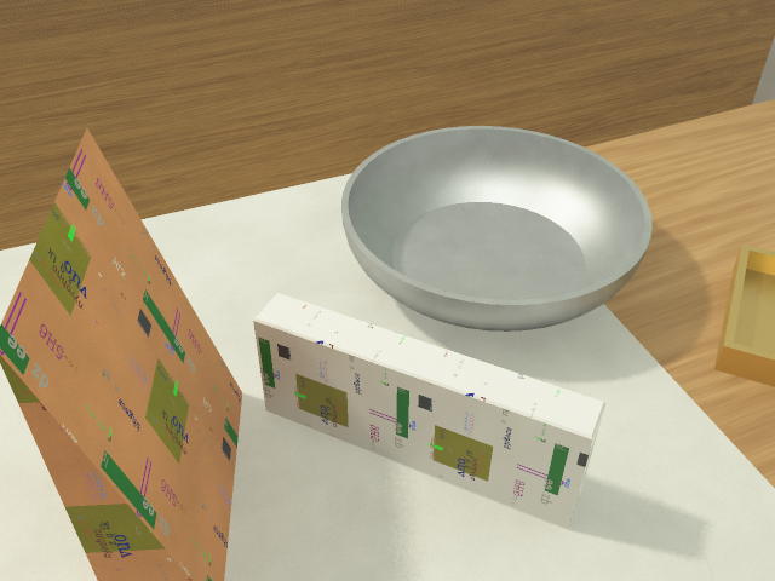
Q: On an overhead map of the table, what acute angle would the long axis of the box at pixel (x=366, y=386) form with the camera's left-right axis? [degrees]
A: 25
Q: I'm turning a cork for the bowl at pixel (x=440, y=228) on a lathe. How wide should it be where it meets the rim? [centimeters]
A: 14.0
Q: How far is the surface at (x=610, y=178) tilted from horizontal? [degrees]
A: 83
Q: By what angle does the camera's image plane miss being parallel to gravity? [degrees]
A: 41
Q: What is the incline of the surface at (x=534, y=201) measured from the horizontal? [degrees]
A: 35
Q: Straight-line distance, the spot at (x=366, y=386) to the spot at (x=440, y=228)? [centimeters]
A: 15.0
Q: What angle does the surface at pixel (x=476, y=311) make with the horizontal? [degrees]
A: 83
